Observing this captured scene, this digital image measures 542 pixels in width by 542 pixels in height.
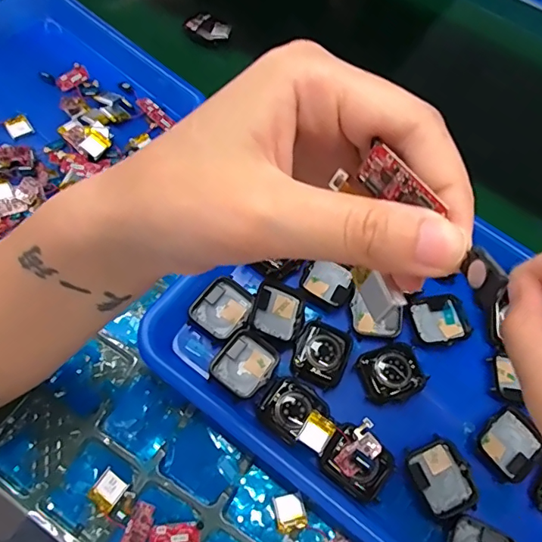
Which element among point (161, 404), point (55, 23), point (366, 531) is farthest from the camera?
point (55, 23)

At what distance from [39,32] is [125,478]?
1.464 feet

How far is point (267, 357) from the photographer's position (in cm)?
33.3

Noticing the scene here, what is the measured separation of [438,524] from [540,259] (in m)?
0.191

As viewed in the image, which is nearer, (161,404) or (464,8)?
(161,404)

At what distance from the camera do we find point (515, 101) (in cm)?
130.8

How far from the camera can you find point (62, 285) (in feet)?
0.617

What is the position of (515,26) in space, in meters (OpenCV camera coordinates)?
(0.574, -0.575, 1.129)

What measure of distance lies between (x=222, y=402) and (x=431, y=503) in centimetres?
14.5

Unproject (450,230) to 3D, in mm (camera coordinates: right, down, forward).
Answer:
(46, -10, 123)

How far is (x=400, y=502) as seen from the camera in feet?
0.994

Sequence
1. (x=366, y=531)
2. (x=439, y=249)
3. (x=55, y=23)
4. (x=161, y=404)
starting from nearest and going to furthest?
(x=439, y=249) < (x=366, y=531) < (x=161, y=404) < (x=55, y=23)

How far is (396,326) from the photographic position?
350 mm

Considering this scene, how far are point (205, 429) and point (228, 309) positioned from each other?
0.084 metres

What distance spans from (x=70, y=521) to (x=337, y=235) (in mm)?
282

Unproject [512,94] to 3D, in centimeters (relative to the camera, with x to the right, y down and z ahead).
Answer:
(64.6, -47.3, 128.6)

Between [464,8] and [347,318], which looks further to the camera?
[464,8]

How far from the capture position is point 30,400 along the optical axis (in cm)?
32.7

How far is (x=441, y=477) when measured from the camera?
31.1 cm

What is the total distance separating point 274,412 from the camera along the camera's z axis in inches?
12.37

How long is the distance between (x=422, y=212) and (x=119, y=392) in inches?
10.68

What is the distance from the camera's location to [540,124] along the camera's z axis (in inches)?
53.31

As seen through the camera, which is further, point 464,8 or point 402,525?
point 464,8
